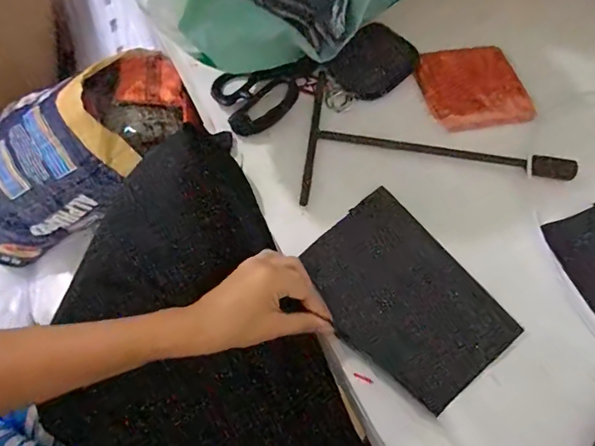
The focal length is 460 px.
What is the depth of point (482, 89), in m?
0.560
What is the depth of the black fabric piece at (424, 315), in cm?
44.8
